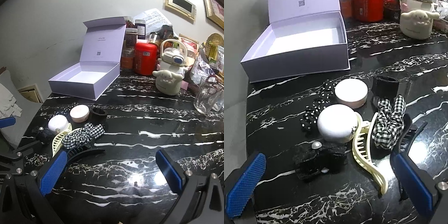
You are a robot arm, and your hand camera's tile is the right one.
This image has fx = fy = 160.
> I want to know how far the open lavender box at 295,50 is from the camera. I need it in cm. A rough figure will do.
26 cm
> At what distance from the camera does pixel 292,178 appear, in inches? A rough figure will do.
7 in
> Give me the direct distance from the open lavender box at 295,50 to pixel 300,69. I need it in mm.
45 mm
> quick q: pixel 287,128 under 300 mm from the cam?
Yes
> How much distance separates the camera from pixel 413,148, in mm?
187 mm
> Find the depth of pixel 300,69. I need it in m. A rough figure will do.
0.29 m
